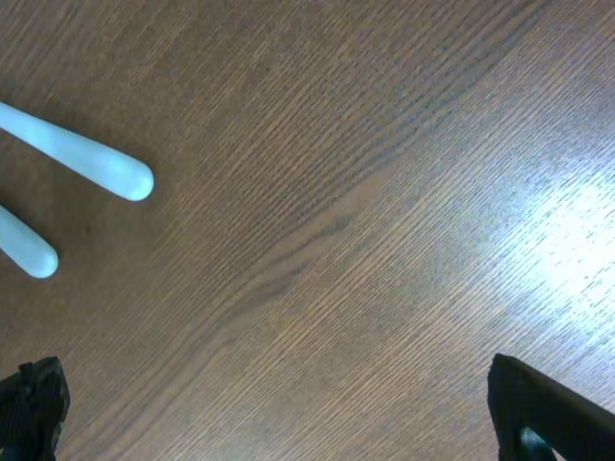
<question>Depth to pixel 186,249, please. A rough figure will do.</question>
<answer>approx. 23cm</answer>
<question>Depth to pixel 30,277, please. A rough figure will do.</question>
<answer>approx. 23cm</answer>
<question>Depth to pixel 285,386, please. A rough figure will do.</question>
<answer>approx. 25cm</answer>
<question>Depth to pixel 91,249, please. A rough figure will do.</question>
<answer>approx. 23cm</answer>
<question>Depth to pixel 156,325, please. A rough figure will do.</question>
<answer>approx. 24cm</answer>
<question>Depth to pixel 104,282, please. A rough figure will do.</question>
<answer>approx. 23cm</answer>
